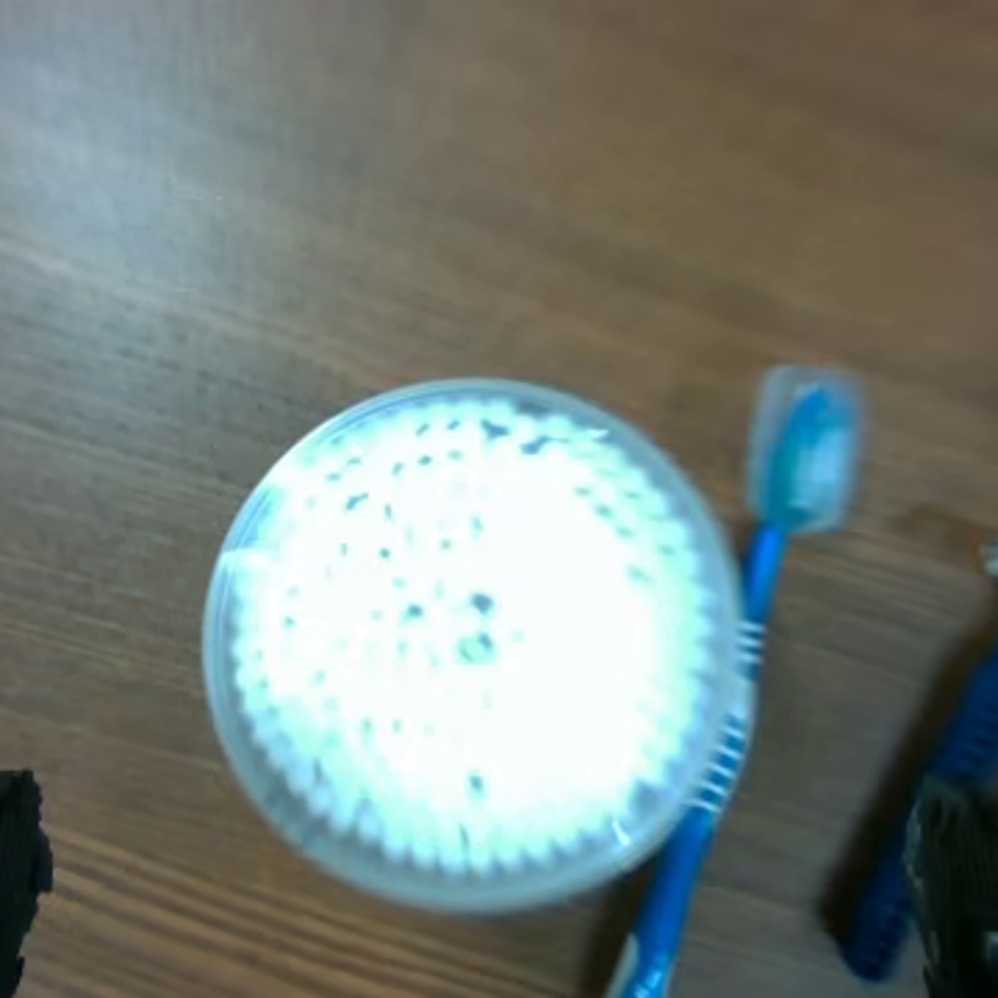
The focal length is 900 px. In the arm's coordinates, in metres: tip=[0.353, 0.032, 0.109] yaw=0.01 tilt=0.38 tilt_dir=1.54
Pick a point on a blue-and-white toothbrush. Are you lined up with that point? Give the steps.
Blue-and-white toothbrush: at (802, 456)
Going straight down, the gripper lands at: (470, 700)
Error right in the image ~ 0.072 m
Error up in the image ~ 0.036 m
Image right, in the arm's axes = (cos(yaw), sin(yaw)) = (cos(0.01), sin(0.01)) = (1.000, 0.010)
Image up, in the arm's axes = (-sin(yaw), cos(yaw)) = (-0.010, 1.000)
Move = error right * image right + error up * image up = 0.072 * (1.000, 0.010) + 0.036 * (-0.010, 1.000) = (0.072, 0.037) m
Target = tip + move = (0.353, 0.032) + (0.072, 0.037) = (0.425, 0.069) m
Distance to move = sqrt(0.072**2 + 0.037**2) = 0.081 m
Lined up (within 0.02 m)? 0.081 >= 0.02, so no
